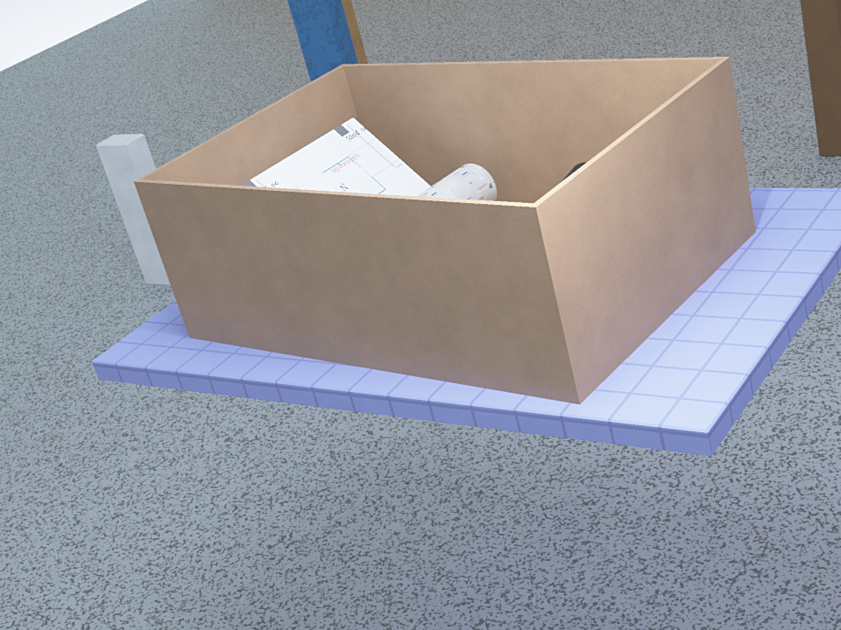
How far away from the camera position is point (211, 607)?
231.2 cm

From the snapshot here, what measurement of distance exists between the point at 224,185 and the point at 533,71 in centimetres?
42.4

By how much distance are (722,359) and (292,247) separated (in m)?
0.49

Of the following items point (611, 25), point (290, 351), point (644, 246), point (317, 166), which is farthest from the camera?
point (611, 25)

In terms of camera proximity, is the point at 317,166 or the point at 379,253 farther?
the point at 317,166

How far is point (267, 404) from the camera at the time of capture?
291.9 cm

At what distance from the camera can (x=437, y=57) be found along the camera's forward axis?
5.04 meters

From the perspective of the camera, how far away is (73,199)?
4558 mm

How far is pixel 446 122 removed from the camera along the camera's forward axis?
1.86 m

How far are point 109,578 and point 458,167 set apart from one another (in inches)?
42.45

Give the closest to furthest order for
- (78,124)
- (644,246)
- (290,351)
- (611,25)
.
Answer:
1. (644,246)
2. (290,351)
3. (611,25)
4. (78,124)

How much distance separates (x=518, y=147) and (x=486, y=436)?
0.91 metres

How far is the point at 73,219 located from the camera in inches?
172.22

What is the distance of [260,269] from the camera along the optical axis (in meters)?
1.61

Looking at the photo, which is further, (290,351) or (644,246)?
(290,351)

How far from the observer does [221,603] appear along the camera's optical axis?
7.602 ft

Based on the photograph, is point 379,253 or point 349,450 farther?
point 349,450

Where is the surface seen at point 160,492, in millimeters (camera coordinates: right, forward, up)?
(-508, 2698, -347)

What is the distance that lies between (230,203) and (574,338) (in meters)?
0.45

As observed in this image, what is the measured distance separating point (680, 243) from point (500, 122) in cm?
38.2

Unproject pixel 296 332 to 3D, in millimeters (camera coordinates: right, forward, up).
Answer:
(-146, 1626, -20)

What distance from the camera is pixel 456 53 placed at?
5019 mm

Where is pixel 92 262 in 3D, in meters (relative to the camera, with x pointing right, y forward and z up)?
(-0.944, 3.968, 0.150)
